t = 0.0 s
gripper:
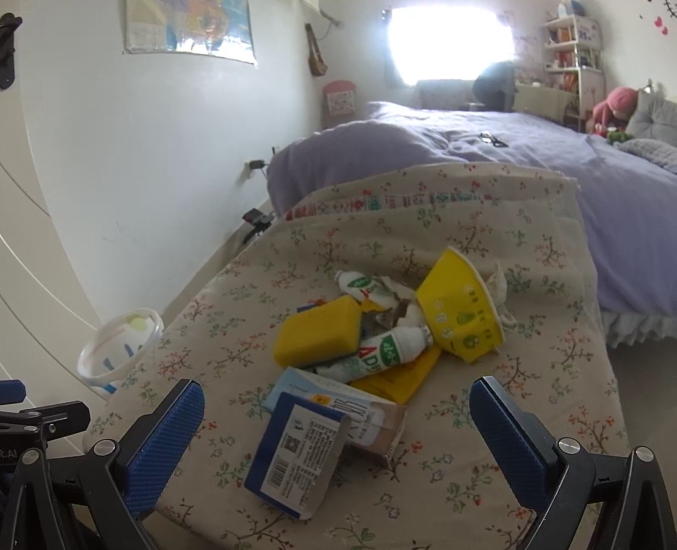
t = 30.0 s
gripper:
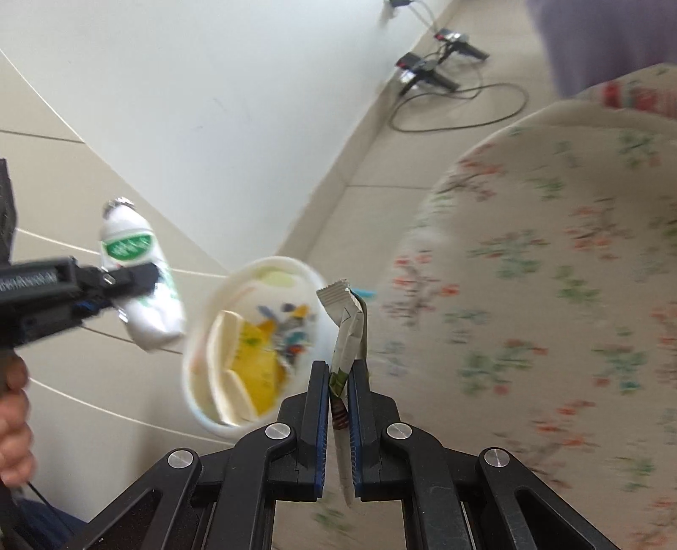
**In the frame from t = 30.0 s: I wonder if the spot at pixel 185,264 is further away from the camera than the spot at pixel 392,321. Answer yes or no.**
yes

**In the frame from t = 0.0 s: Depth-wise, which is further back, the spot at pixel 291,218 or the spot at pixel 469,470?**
The spot at pixel 291,218, it's more distant.

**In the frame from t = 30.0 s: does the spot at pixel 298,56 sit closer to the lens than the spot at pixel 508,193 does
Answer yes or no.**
no

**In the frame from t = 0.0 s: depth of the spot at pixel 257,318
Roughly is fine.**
Roughly 41 centimetres from the viewpoint.

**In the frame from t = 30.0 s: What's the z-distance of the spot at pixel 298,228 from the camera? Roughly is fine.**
It's 69 centimetres away.

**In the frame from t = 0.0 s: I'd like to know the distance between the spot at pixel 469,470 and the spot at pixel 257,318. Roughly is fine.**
It's about 34 centimetres.

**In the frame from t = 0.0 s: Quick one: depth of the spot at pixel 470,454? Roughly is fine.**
About 20 centimetres from the camera.

